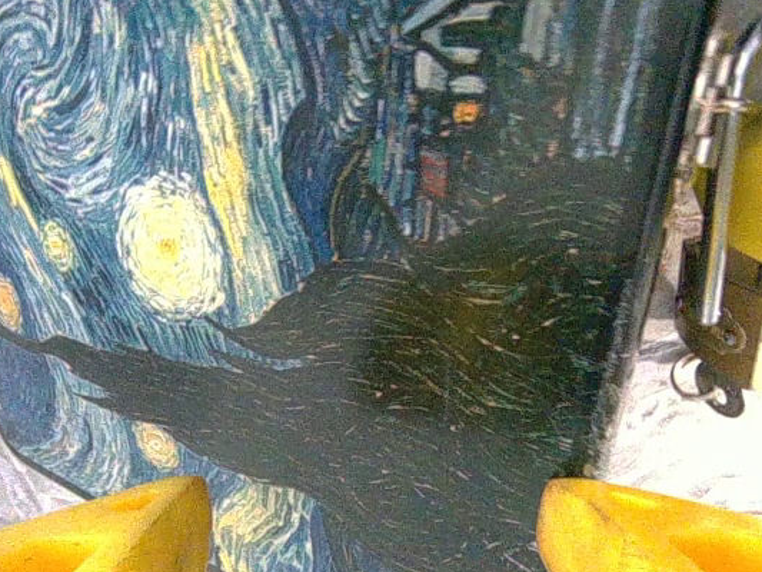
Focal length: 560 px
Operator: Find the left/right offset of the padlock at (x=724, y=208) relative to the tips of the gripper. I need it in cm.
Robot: About 5.0 centimeters to the right, I think.
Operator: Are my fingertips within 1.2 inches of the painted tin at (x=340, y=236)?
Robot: no
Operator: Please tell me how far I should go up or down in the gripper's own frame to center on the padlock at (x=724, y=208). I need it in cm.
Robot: The gripper's vertical error to the padlock at (x=724, y=208), expressed in its own frame, is 4.8 centimeters up.
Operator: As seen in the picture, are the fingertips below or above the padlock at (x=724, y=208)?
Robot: The fingertips appear below the padlock at (x=724, y=208) in the picture.
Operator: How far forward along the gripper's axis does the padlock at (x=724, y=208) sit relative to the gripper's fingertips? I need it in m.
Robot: 0.010 meters more.
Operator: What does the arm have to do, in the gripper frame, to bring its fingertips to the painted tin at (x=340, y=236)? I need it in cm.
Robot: Shift 0.7 centimeters to the left, 3.6 centimeters up and 2.8 centimeters forward.
